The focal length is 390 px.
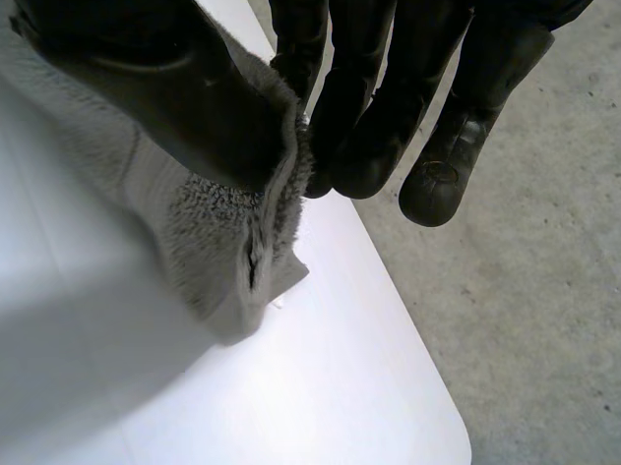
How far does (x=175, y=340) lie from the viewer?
0.28 m

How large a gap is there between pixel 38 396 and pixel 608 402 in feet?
2.35

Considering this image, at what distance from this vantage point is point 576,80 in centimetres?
54.6

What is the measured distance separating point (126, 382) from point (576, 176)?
0.62 meters

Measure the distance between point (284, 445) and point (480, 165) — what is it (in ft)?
1.66

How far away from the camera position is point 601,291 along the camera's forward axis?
564 mm

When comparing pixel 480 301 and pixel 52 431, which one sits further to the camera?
pixel 480 301

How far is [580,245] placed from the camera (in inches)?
22.41

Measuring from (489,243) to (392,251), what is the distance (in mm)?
161

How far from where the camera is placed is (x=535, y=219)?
591 millimetres

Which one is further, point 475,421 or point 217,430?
point 475,421

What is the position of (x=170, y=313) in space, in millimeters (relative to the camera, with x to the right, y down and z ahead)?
(-103, 60, 286)

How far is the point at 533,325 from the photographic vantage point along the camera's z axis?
0.61 m

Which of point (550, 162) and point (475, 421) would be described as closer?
point (550, 162)

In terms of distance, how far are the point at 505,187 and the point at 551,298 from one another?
0.18 m

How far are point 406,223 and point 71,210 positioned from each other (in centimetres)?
53.7

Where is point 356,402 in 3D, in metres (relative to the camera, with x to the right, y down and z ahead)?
(0.050, 0.185, 0.423)

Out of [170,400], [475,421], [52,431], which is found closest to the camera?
[52,431]

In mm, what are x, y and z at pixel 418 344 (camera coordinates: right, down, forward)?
(185, 192, 665)

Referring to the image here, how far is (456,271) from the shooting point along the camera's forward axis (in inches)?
25.75

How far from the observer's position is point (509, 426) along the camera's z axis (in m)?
0.64

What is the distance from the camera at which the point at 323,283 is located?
1.598 feet

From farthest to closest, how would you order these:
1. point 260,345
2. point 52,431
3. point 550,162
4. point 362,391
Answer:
point 550,162, point 362,391, point 260,345, point 52,431
